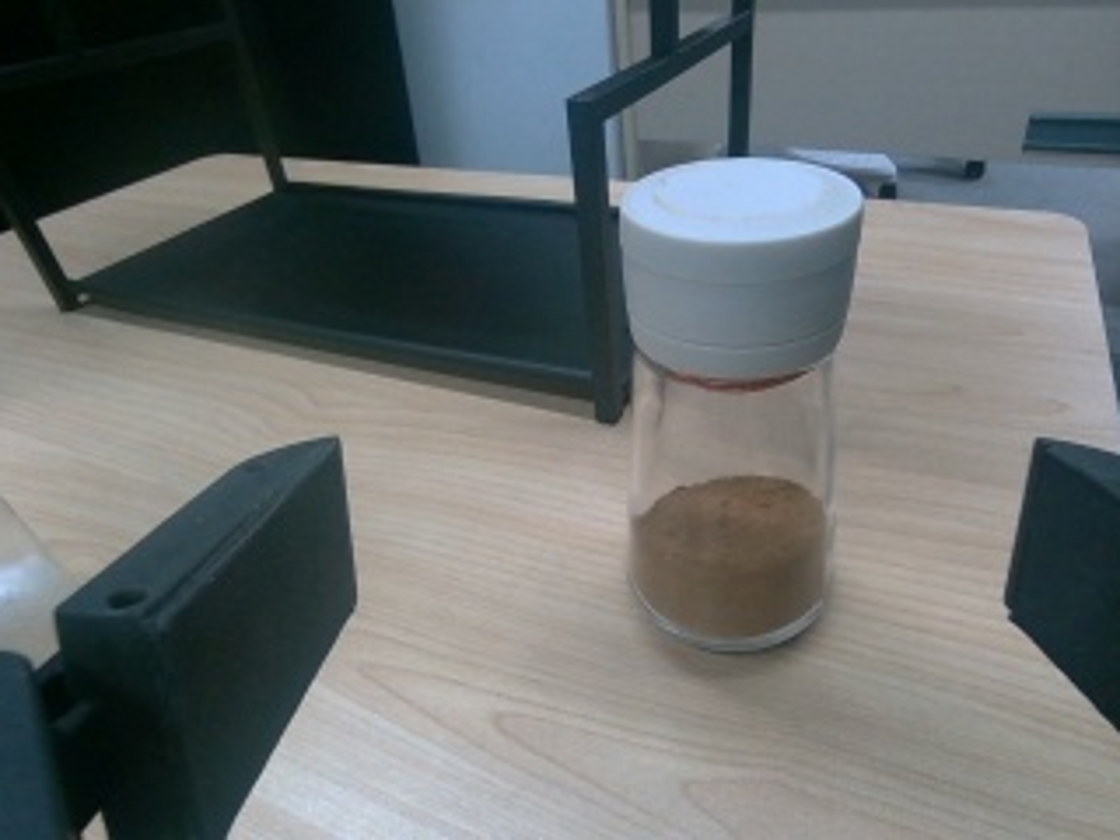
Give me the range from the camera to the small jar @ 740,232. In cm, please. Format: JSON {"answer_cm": 17.2}
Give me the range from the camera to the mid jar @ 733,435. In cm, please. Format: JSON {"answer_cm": 20.3}
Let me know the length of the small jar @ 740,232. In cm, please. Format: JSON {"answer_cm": 14.8}
